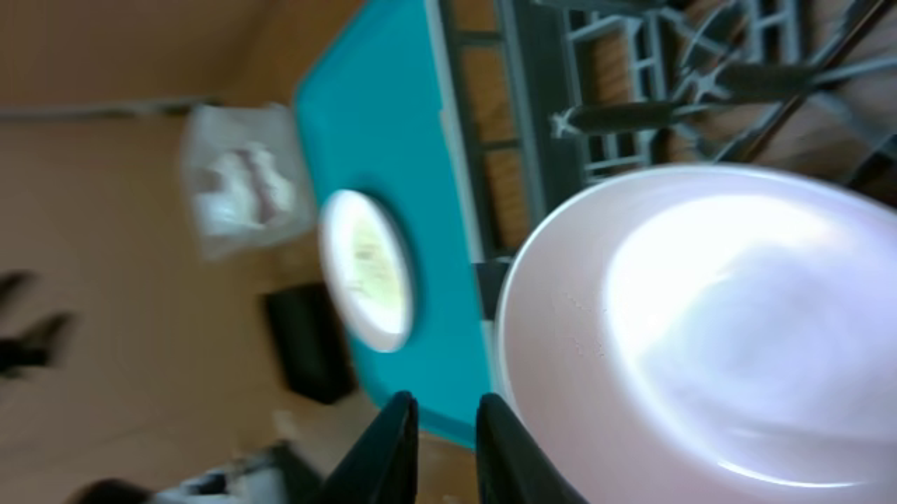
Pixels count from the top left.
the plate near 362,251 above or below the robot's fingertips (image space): above
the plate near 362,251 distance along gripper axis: 404 mm
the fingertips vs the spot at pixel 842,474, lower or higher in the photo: higher
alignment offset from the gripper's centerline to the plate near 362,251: left 97 mm; down 148 mm
